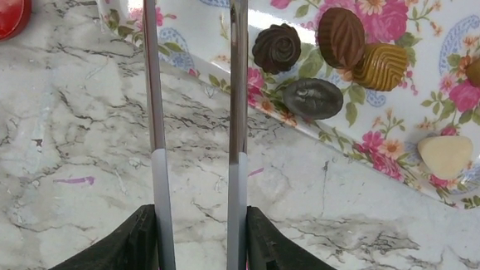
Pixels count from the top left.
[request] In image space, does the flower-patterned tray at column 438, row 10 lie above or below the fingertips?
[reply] above
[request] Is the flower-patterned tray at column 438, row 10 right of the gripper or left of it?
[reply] right
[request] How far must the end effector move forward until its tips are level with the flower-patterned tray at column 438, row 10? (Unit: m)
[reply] 0.137
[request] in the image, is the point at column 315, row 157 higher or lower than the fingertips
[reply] higher
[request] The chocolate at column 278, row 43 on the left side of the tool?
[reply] no
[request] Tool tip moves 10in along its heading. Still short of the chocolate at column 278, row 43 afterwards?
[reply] no
